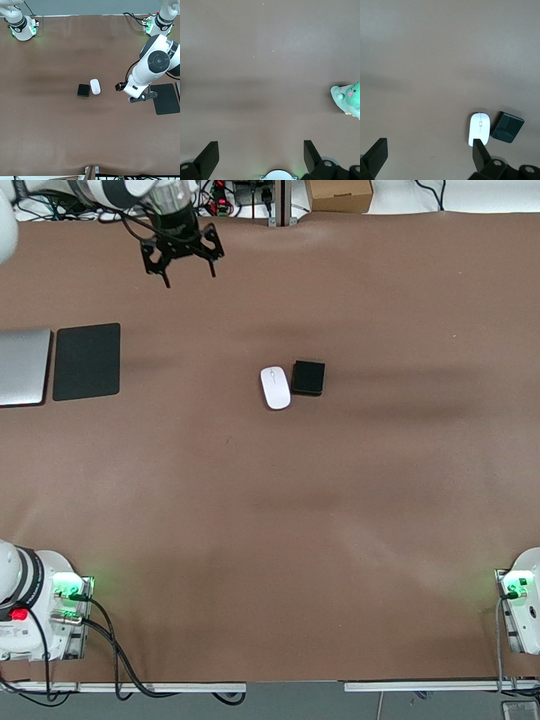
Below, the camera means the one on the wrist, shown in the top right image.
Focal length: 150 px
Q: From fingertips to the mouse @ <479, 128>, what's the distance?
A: 27.8 centimeters
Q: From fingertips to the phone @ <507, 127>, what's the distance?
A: 33.6 centimeters
